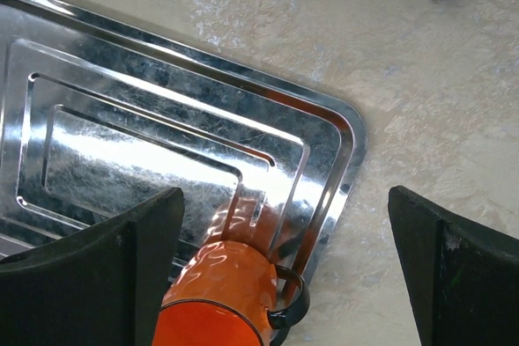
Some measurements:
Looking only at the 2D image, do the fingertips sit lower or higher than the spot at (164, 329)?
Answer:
higher
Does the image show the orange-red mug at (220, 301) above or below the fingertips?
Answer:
below
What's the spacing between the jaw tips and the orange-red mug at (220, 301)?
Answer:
0.123m
